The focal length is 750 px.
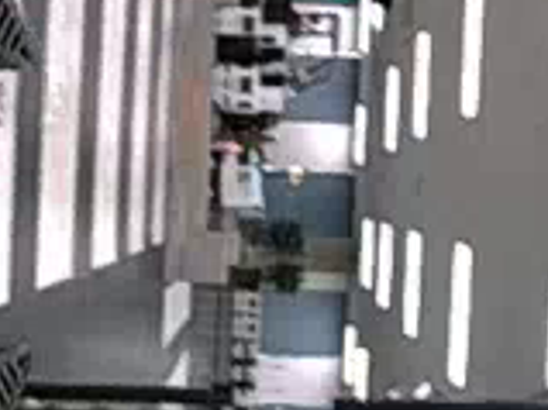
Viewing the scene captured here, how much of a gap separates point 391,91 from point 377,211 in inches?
68.06

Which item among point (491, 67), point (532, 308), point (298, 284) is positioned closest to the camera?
point (532, 308)

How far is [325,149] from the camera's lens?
37.536 ft

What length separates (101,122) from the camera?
4074 millimetres

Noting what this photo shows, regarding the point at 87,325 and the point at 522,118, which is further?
the point at 522,118

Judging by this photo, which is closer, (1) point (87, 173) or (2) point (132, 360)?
(1) point (87, 173)

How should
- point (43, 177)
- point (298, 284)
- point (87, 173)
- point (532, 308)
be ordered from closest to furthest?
point (43, 177) < point (87, 173) < point (532, 308) < point (298, 284)

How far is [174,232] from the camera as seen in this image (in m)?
6.599

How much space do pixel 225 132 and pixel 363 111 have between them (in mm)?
3201

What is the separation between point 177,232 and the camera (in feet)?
21.659

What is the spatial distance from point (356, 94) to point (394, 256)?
3268 millimetres

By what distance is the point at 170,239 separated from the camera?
259.24 inches

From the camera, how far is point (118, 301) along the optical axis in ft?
15.242

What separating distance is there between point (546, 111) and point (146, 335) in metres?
3.193

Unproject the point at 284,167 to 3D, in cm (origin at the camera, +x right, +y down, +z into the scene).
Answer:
(15.4, -58.0, 1140.3)

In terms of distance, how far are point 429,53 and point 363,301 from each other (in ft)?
14.141

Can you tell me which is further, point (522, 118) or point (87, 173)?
point (522, 118)

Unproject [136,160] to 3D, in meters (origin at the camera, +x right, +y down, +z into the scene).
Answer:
(-0.940, -0.306, 5.098)

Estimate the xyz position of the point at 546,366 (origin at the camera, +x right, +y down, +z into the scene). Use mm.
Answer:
(1588, 947, 4333)

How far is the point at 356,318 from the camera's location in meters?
11.247

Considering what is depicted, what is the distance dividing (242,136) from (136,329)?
413.4cm

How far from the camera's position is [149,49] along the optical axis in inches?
212.44

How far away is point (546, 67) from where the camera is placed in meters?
4.514
